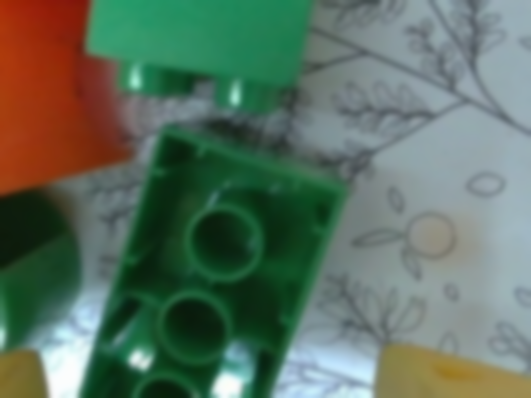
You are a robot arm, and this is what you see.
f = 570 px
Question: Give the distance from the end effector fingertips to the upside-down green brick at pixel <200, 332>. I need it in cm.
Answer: About 1.0 cm from the upside-down green brick at pixel <200, 332>.

